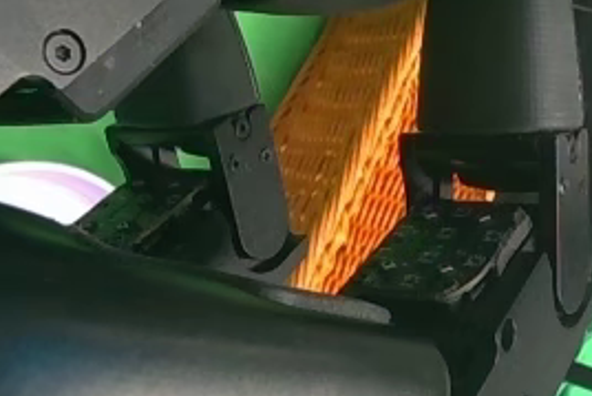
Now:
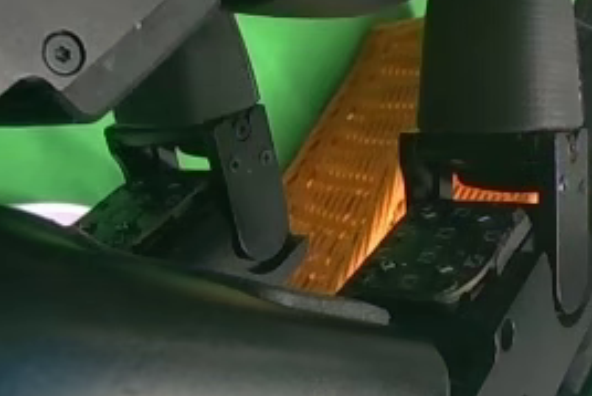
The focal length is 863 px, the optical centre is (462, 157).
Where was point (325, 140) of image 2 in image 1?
[296, 107]
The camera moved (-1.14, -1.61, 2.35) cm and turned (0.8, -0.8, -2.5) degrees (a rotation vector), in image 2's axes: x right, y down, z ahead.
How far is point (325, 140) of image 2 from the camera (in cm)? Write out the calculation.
Same point in image 1: (296, 107)
Lens distortion: small
Without the rotation = (296, 107) rotated by (-0.8, 0.8, 2.5) degrees = (311, 112)
Disparity in y = 112 - 140 = -28 px
Pixels from centre = 112 - 157 = -45 px
Depth = (focal length * move down - pixels from centre * move ahead) / disparity = (863 * (-1.61) - (-45) * 2.35) / (-28) = (-1389.43 - (-105.75)) / (-28) = -1283.68 / (-28) = 45.8 cm
